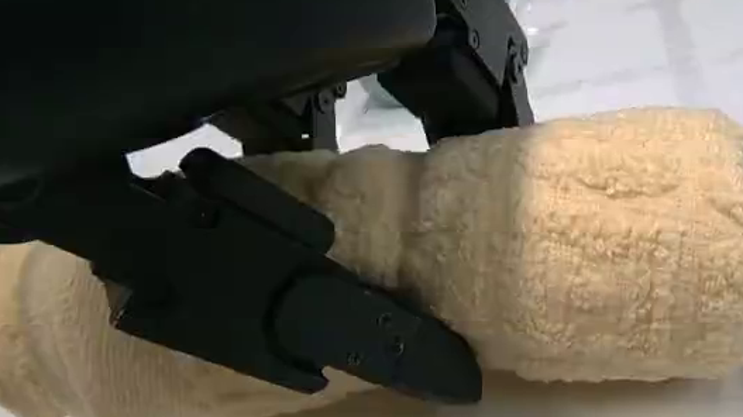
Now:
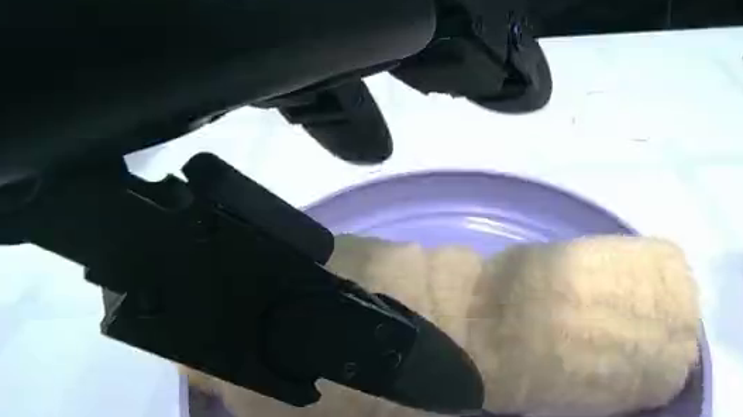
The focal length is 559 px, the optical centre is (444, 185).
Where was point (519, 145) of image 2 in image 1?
out of view
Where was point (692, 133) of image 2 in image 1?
out of view
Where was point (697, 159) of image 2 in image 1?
out of view
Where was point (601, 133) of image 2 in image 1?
out of view
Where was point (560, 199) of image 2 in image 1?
out of view
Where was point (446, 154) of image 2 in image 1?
out of view
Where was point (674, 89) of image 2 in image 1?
out of view
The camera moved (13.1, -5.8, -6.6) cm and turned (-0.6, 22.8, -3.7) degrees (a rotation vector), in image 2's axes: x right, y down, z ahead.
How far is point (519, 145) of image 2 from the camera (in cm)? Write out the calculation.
Match in image 1: out of view, so can't triangulate
Depth: about 36.6 cm
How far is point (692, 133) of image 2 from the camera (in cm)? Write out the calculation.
Match in image 1: out of view, so can't triangulate
Depth: about 36.5 cm
